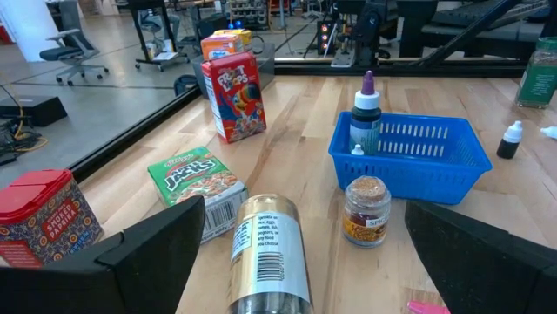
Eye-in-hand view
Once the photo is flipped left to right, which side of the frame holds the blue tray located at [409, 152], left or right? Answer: left
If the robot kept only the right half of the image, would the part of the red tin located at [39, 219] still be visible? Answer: no
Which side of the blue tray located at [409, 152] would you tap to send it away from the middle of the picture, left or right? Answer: left
